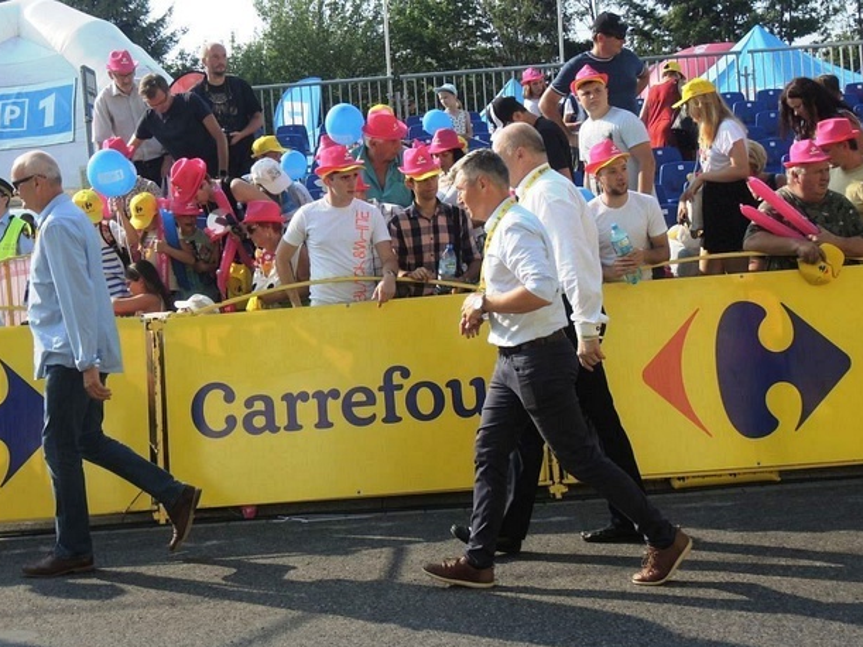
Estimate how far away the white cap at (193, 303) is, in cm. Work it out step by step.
Edges: (174, 303), (215, 303)
True span ≈ 24.3 cm
Span in the image = 215 - 174 = 41 px
Focal length ≈ 1330 px
Depth = focal length × true span / span in the image = 1330 × 24.3 / 41 = 788.3 cm
